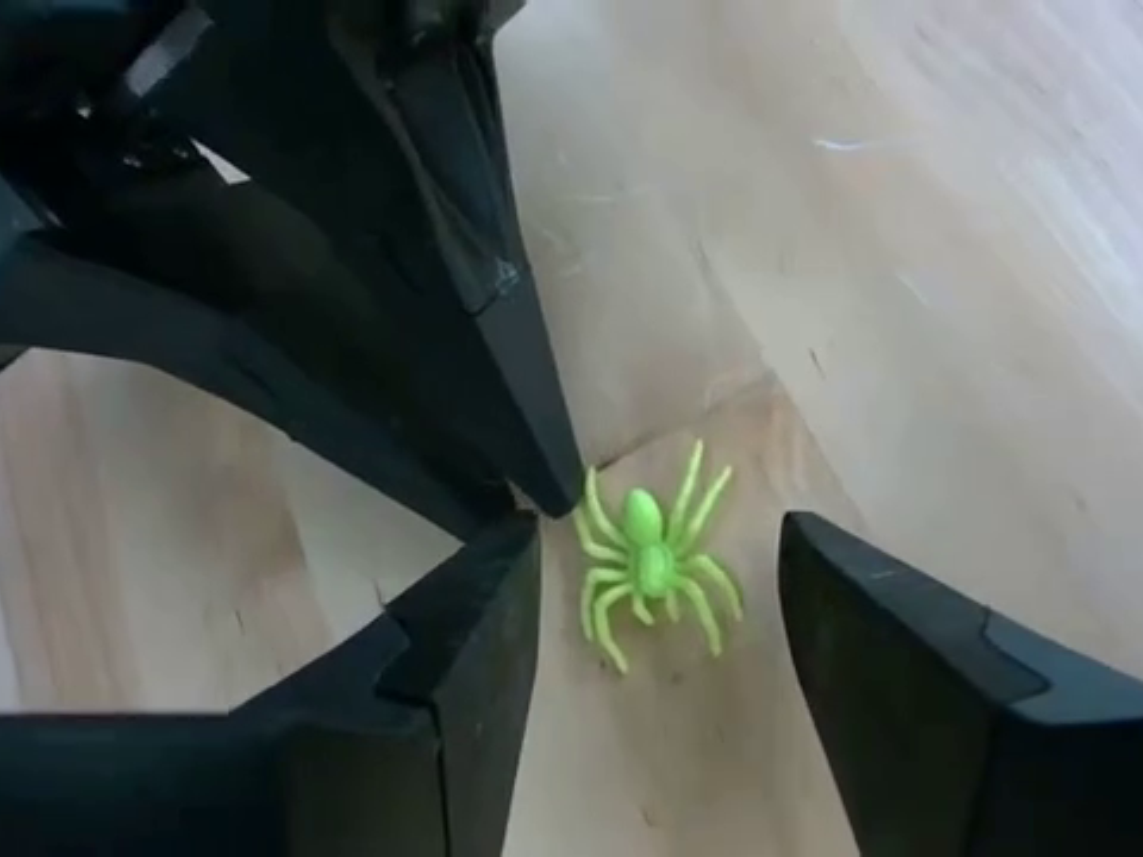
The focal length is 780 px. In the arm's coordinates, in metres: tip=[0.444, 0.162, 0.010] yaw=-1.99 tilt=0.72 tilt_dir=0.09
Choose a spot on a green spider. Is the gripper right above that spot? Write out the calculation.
Green spider: at (648, 558)
Spot straight below the gripper: (698, 565)
Gap right in the picture ≈ -0.007 m
Gap up in the picture ≈ 0.001 m
Picture right, in the arm's axes = (cos(yaw), sin(yaw)) = (cos(-1.99), sin(-1.99)) = (-0.407, -0.913)
Picture up, in the arm's axes = (-sin(yaw), cos(yaw)) = (0.913, -0.407)
Move = gap right * picture right + gap up * picture up = -0.007 * (-0.407, -0.913) + 0.001 * (0.913, -0.407) = (0.004, 0.006) m
New position = tip + move = (0.444, 0.162) + (0.004, 0.006) = (0.448, 0.168) m
Distance to move = sqrt(0.004^2 + 0.006^2) = 0.007 m
Lined up (within 0.02 m)? 0.007 < 0.02, so yes
